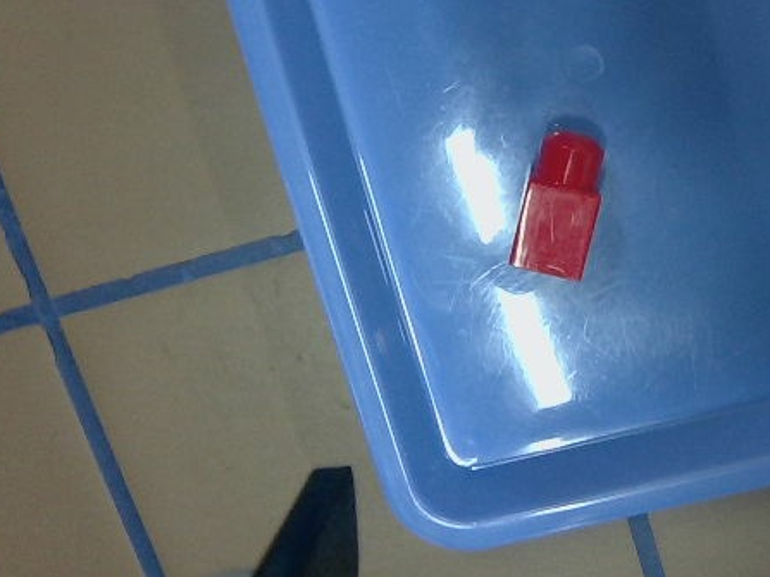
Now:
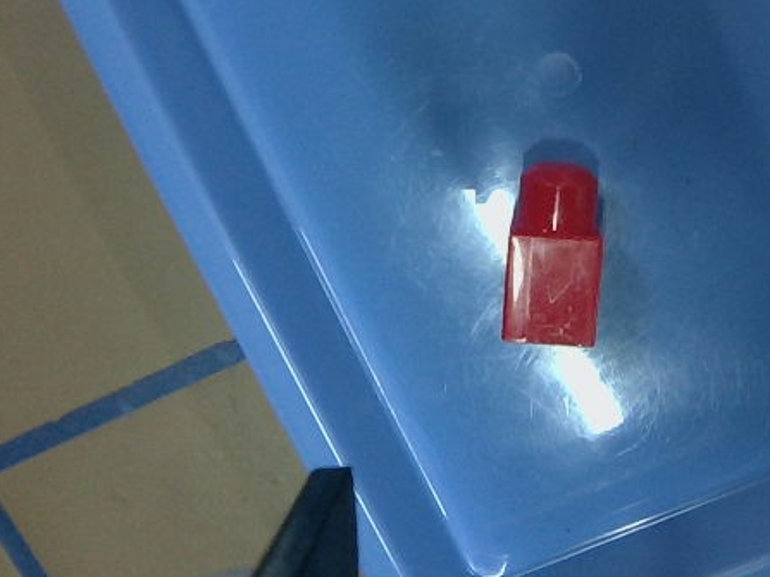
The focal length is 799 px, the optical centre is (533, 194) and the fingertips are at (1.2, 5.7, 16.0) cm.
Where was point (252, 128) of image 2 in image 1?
[334, 65]
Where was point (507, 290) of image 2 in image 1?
[519, 225]
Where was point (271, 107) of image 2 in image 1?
[352, 51]
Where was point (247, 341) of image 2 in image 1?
[308, 235]
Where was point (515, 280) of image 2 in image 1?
[526, 219]
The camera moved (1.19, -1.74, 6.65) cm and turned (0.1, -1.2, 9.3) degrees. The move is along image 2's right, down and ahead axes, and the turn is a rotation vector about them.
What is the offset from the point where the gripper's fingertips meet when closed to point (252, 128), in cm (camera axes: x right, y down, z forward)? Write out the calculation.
Same point in image 1: (334, 65)
Lens distortion: small
Without the rotation = (334, 65) rotated by (-0.1, 1.2, -9.3) degrees = (334, 99)
Parallax in x = 334 − 252 = 82 px
Pixels from centre = 334 − 533 = -199 px
Depth = (focal length × move right − pixels from centre × move ahead) ÷ parallax = (799 × 1.19 − (-199) × 6.65) ÷ 82 = (950.81 − (-1323.35)) ÷ 82 = 2274.16 ÷ 82 = 27.7 cm
Right of the camera = (x − centre x) × depth ÷ focal length = (252 − 533) × 27.7 ÷ 799 = -9.7 cm
Down from the camera = (y − centre y) × depth ÷ focal length = (128 − 194) × 27.7 ÷ 799 = -2.3 cm
Offset = (right, down, depth) − fingertips = (-9.7, -2.3, 27.7) − (1.2, 5.7, 16.0) = (-10.9, -8.0, 11.7) cm
Between the fingers? no
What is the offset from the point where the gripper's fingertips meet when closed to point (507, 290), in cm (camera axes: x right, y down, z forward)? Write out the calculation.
Same point in image 1: (519, 225)
Lens distortion: small
Without the rotation = (519, 225) rotated by (-0.1, 1.2, -9.3) degrees = (541, 227)
Parallax in y = 227 − 290 = -63 px
Pixels from centre = 227 − 194 = 33 px
Depth = (focal length × move down − pixels from centre × move ahead) ÷ parallax = (799 × (-1.74) − 33 × 6.65) ÷ (-63) = (-1390.26 − 219.45) ÷ (-63) = -1609.71 ÷ (-63) = 25.6 cm
Right of the camera = (x − centre x) × depth ÷ focal length = (507 − 533) × 25.6 ÷ 799 = -0.8 cm
Down from the camera = (y − centre y) × depth ÷ focal length = (290 − 194) × 25.6 ÷ 799 = 3.1 cm
Offset = (right, down, depth) − fingertips = (-0.8, 3.1, 25.6) − (1.2, 5.7, 16.0) = (-2.0, -2.6, 9.6) cm
Between the fingers? no
